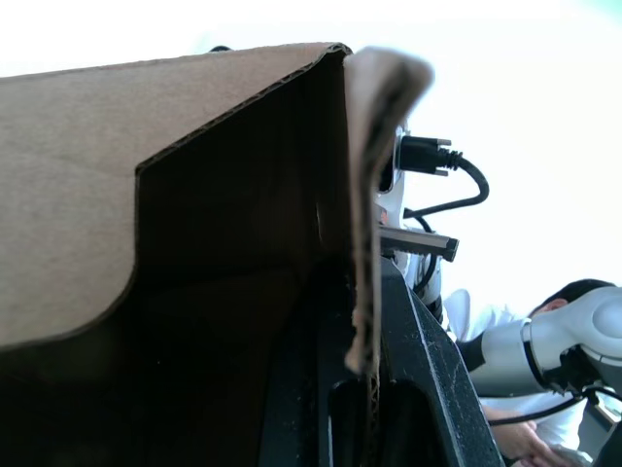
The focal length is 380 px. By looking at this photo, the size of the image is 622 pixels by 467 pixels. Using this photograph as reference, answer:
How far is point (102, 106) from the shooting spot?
2.41 inches

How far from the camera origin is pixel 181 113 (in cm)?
6.0

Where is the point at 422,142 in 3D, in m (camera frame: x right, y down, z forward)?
(0.057, -0.046, 0.194)

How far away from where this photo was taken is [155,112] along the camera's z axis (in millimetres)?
61

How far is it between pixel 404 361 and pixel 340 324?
1.3 cm

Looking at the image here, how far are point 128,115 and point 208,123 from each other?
1.3 cm

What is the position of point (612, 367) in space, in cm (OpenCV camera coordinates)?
(22.8, 10.1, 28.5)

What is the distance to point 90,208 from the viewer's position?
55 mm

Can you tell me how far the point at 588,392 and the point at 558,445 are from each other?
2.608 ft

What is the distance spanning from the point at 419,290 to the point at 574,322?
123 millimetres

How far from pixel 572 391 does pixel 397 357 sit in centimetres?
32.8

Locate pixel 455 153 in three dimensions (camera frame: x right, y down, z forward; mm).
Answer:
(72, -40, 190)

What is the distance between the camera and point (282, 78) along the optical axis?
62mm

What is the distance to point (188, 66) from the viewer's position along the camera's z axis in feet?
0.22

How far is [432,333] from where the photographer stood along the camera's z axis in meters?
0.07

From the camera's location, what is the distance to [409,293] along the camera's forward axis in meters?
0.07

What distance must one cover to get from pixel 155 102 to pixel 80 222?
2.2 cm

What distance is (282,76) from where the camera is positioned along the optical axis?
63mm
